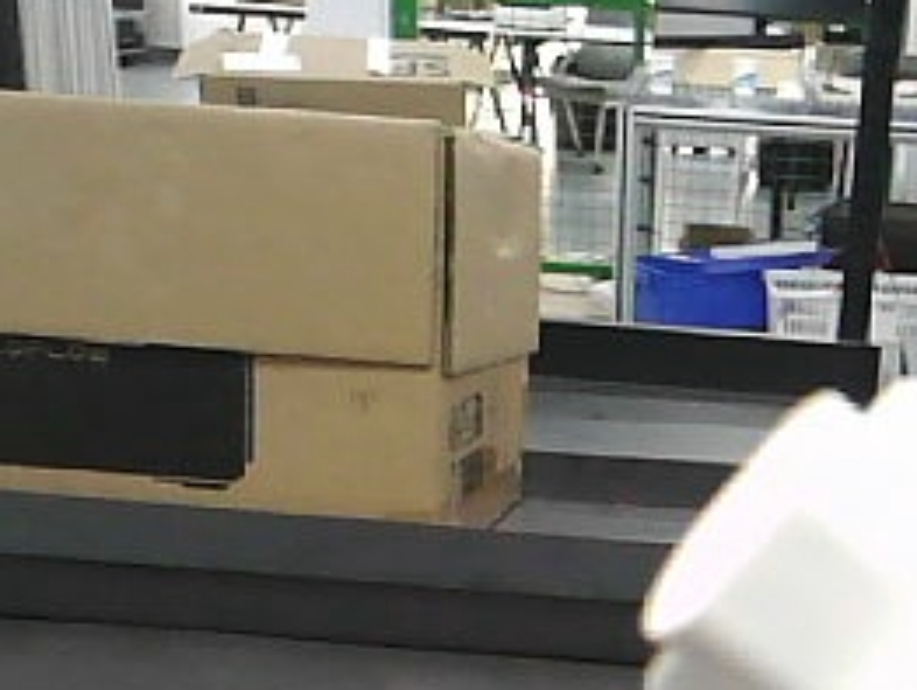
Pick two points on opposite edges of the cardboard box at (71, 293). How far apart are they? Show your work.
Actual size ≈ 21.9 cm
Edge pixels: (59, 488), (84, 103)
Size in pixels = √((84 - 59)² + (488 - 103)²) = 386 px
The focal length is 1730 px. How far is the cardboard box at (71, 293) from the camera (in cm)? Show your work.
Depth = focal length · actual size / size in pixels = 1730 · 21.9 / 386 = 98.2 cm
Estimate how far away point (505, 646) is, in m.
0.990
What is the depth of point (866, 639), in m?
0.083
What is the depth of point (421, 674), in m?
0.963
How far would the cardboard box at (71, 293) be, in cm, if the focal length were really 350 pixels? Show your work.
Depth = focal length · actual size / size in pixels = 350 · 21.9 / 386 = 19.9 cm
